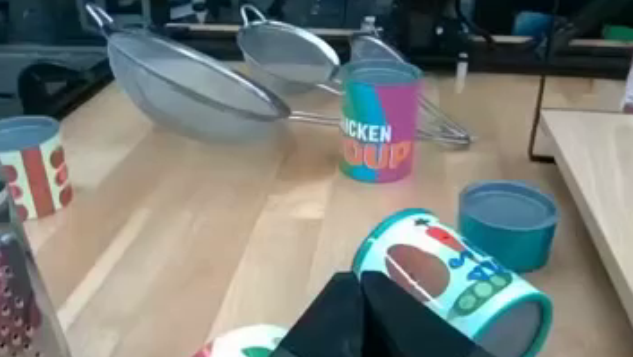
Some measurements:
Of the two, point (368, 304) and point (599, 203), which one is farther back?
Farther: point (599, 203)

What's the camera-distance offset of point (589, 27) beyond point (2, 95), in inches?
6.4in behind.

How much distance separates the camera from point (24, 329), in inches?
It's roughly 9.6in from the lens.

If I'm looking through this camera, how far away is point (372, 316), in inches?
The depth is 3.4in.

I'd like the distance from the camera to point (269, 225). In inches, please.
Approximately 16.6in.

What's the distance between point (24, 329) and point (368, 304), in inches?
~8.3in

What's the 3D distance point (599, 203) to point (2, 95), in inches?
23.3in or so.

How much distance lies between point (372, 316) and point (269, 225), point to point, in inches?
That's roughly 13.4in.

